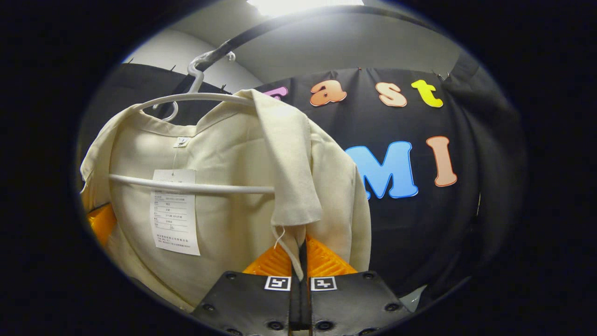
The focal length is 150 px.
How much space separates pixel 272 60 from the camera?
1531 millimetres

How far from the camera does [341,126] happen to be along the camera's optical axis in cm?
73.2

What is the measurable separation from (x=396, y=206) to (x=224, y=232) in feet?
2.23

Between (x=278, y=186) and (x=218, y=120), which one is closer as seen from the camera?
(x=278, y=186)

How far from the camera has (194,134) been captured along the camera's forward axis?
0.13 m

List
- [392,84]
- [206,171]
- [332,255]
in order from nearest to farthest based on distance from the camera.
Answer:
[332,255] → [206,171] → [392,84]

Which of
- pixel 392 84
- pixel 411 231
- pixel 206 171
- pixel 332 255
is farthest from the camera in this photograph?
pixel 392 84

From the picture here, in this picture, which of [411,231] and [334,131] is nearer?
[411,231]

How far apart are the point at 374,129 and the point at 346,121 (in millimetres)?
157

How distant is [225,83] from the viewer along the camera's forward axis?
1.50m

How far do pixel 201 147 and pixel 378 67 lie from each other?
3.862 feet

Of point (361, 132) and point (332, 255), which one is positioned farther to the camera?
point (361, 132)

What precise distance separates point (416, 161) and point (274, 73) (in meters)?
2.31

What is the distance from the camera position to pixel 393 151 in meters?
0.61

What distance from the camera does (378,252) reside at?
0.53 m

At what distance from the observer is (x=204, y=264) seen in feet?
0.30

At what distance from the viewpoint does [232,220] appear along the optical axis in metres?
0.12

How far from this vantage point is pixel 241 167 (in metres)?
0.13

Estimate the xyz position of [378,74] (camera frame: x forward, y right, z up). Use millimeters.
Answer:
(690, 529, 735)

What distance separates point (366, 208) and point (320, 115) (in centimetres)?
75.1

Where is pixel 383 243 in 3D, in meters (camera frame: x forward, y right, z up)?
(0.534, 0.383, -0.374)

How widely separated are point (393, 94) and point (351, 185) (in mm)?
886

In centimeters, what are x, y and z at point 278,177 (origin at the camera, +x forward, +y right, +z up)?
(10.3, -1.5, -0.5)
